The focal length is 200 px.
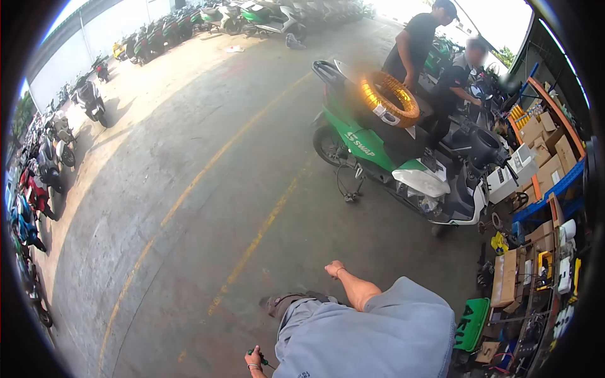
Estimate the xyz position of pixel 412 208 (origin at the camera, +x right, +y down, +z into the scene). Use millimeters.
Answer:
(885, 167, 1401)

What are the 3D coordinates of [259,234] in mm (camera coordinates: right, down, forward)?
(-350, 371, 1498)

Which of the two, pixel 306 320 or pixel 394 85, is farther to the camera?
pixel 394 85

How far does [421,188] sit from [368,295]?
1076 millimetres

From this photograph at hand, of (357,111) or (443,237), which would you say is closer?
(357,111)

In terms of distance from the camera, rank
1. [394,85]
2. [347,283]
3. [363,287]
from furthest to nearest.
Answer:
[394,85]
[347,283]
[363,287]

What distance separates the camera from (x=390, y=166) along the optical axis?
1.225m

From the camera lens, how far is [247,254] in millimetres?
1415

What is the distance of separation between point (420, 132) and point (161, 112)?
2971 mm

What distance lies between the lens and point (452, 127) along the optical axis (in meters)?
2.091

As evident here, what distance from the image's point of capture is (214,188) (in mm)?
1635

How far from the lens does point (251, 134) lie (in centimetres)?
201.0

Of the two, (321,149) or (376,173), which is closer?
(376,173)

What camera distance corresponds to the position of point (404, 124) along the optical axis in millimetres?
980

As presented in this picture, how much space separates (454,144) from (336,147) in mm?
1783

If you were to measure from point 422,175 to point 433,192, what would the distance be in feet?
0.488

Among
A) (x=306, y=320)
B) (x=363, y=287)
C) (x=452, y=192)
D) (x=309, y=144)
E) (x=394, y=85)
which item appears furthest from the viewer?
(x=309, y=144)

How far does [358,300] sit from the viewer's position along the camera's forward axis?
431mm

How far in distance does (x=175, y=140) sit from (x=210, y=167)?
643 mm

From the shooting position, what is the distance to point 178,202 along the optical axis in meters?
1.577

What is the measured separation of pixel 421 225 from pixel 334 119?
3.836 ft

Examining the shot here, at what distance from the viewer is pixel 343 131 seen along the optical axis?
3.926ft

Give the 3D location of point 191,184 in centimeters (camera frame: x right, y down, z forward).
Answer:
(-107.2, -3.3, 165.4)
